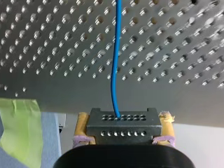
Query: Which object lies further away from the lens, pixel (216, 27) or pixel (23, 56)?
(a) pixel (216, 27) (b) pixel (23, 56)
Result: (b)
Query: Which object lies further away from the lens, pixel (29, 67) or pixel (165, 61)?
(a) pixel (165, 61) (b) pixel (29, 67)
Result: (b)
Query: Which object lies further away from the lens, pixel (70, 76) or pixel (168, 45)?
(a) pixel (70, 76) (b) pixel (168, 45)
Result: (a)
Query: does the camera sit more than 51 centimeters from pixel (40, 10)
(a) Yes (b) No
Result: (b)
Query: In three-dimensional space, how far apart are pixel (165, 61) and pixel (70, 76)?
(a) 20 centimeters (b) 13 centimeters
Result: (b)
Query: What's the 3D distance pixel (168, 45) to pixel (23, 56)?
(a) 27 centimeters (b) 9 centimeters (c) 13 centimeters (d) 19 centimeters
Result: (d)
